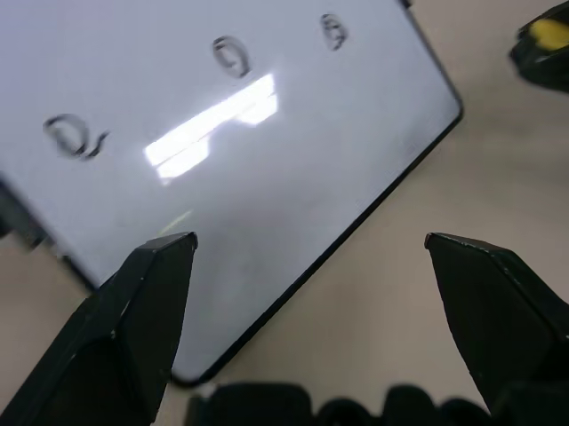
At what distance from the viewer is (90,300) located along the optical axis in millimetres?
64

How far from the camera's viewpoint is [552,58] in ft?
0.56

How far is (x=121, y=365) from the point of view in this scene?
2.37 inches

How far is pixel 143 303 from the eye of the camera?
66 mm

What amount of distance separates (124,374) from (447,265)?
8.0cm

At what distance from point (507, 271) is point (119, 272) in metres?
0.08

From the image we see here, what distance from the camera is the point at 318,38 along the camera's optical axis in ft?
0.66

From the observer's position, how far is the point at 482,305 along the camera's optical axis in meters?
0.08

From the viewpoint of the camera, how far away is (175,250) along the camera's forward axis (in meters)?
0.09

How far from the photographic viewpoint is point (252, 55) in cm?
17.9

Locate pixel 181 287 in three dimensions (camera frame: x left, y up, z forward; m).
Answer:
(0.027, -0.019, 0.091)

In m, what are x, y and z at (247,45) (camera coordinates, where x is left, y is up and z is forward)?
(0.019, 0.086, 0.178)

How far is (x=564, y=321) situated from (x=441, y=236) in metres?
0.04

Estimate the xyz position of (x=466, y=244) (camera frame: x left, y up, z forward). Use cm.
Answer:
(-4.4, -0.7, 8.5)

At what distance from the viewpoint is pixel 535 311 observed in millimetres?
62
